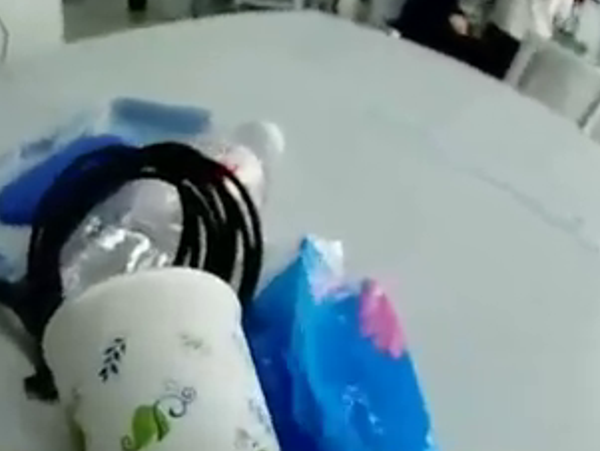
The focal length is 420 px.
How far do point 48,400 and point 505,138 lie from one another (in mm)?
571

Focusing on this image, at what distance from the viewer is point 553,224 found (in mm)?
362

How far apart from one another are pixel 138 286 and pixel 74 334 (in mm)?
23

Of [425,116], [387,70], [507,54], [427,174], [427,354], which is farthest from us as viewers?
[507,54]

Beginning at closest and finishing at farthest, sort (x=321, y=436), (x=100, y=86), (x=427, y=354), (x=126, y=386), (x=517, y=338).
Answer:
(x=126, y=386), (x=321, y=436), (x=427, y=354), (x=517, y=338), (x=100, y=86)

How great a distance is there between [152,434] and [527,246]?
0.32 meters

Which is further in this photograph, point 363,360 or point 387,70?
point 387,70

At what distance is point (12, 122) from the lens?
0.32 metres

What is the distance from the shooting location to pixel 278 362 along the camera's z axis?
0.15 metres

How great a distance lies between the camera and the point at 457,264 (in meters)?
0.27

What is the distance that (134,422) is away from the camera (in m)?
0.09

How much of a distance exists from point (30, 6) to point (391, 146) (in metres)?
1.87

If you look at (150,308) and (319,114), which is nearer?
(150,308)

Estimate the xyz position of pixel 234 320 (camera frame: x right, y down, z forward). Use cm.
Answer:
(-2.0, 2.9, 12.4)

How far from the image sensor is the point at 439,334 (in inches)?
8.61

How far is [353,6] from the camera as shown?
3.35 m

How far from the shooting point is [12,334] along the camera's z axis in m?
0.16

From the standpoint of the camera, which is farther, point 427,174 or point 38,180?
point 427,174

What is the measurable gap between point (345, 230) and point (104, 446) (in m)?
0.21

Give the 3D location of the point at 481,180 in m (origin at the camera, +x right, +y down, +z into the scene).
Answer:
(0.179, -0.047, 0.386)

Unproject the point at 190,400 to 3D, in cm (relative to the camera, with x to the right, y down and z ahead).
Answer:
(-2.5, 4.1, 9.2)

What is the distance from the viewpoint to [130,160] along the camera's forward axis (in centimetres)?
17.6

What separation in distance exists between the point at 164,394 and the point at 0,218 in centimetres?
19.1
